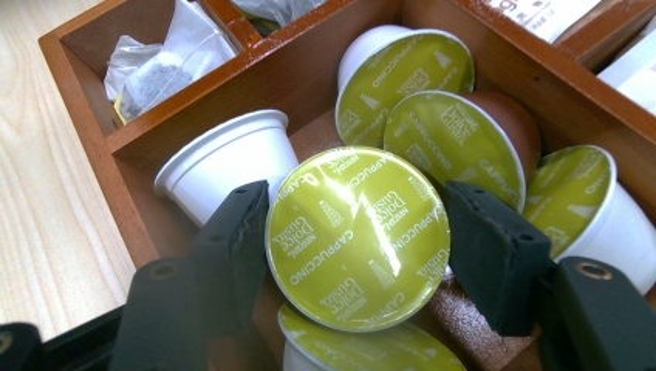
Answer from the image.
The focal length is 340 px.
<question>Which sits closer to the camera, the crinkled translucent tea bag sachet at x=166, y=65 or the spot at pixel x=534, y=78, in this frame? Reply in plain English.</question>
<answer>Should be the spot at pixel x=534, y=78.</answer>
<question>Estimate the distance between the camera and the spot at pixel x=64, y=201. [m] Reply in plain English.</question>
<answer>Estimated at 0.162 m.</answer>
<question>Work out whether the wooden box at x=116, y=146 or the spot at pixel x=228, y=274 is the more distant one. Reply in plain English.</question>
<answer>Looks like the wooden box at x=116, y=146.</answer>
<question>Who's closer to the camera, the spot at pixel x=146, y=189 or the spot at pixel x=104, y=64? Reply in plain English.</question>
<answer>It's the spot at pixel x=146, y=189.</answer>
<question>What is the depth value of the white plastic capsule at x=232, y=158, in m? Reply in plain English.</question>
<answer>The white plastic capsule at x=232, y=158 sits about 0.104 m away.</answer>
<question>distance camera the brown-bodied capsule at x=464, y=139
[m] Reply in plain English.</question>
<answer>It's 0.098 m away.</answer>
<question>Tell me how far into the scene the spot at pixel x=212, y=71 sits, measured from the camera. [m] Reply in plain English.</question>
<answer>Somewhere near 0.114 m.</answer>
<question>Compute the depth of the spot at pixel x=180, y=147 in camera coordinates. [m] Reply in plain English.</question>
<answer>That's 0.120 m.</answer>
